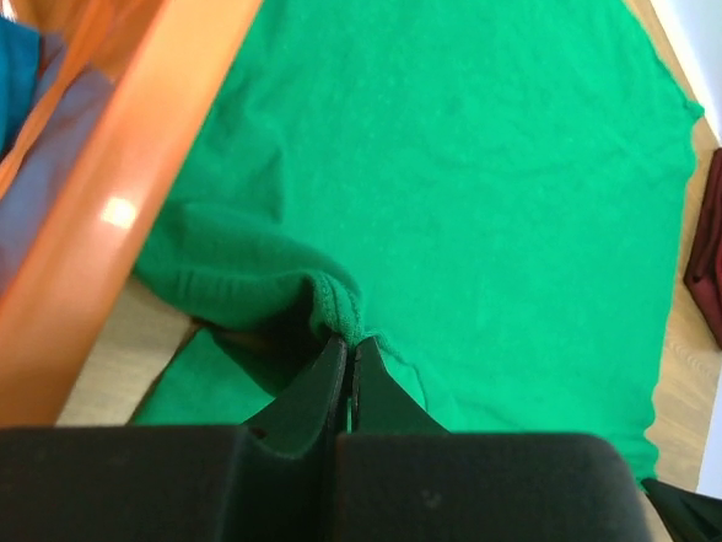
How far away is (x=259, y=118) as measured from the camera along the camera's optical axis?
0.761 feet

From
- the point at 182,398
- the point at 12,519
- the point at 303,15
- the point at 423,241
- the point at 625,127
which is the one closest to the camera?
the point at 12,519

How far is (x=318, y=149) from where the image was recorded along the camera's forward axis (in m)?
0.253

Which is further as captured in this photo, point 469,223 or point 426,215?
point 469,223

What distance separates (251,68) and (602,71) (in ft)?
1.154

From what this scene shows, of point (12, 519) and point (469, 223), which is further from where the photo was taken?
point (469, 223)

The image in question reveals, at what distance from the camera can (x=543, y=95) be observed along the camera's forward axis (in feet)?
1.240

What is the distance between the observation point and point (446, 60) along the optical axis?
0.308 m

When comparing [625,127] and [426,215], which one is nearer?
[426,215]

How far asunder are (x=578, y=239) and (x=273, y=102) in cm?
30.8

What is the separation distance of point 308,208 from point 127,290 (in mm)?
95

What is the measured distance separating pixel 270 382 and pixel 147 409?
54 millimetres

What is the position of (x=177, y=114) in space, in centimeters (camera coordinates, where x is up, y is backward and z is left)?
(3.4, -10.5, 4.0)

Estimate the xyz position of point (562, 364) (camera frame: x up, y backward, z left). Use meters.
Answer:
(-0.084, -0.422, -0.181)

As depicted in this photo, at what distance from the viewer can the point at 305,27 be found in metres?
0.244

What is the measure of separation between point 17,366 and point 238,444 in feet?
0.265

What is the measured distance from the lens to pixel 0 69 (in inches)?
5.74

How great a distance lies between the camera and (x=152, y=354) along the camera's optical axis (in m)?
0.209

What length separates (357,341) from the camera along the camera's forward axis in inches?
5.49

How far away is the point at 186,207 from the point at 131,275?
1.45 inches

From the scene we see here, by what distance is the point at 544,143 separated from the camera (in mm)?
382

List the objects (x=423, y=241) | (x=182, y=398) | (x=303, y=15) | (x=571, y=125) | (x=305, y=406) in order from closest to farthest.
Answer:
(x=305, y=406) < (x=182, y=398) < (x=303, y=15) < (x=423, y=241) < (x=571, y=125)

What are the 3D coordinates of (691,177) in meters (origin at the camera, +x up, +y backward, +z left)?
(0.119, -0.599, -0.422)
